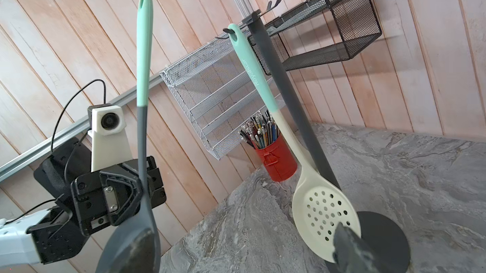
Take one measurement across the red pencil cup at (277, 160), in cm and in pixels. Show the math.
True size ≈ 11.3 cm
Edge pixels: (269, 145), (288, 177)
Apparent size = √((288 − 269)² + (177 − 145)²) = 37 px
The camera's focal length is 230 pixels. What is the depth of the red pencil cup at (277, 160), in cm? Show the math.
Distance from the camera = focal length × true size / apparent size = 230 × 11.3 / 37 = 70.2 cm
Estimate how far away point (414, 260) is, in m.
0.35
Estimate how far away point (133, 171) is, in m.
0.28
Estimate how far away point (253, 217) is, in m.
0.62
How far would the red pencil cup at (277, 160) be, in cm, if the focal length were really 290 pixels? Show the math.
Distance from the camera = focal length × true size / apparent size = 290 × 11.3 / 37 = 88.6 cm
